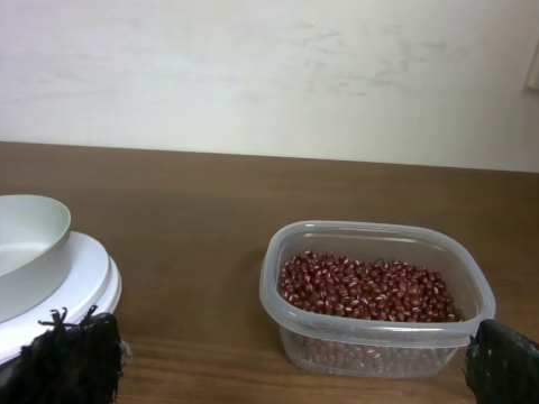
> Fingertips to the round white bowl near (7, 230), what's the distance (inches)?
12.9 inches.
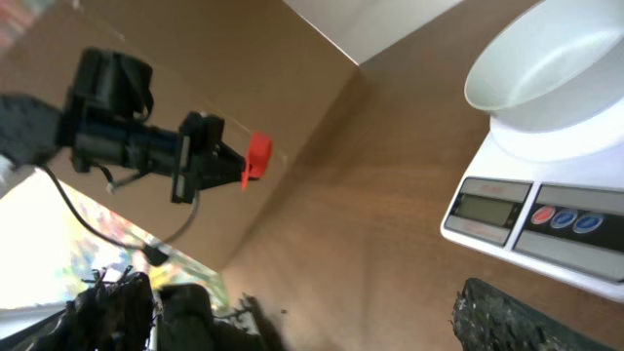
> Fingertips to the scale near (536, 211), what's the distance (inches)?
8.5 inches.
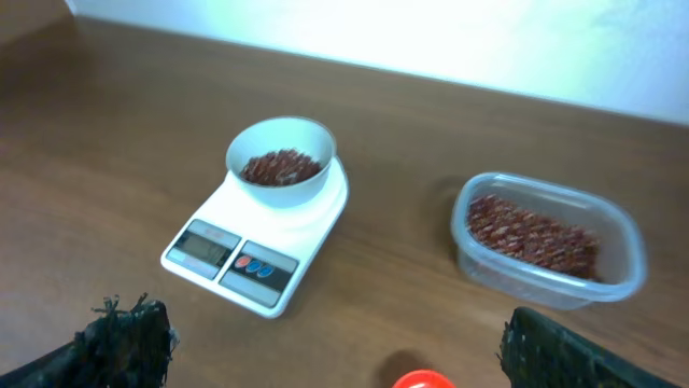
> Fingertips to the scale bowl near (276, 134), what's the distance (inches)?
14.5 inches.
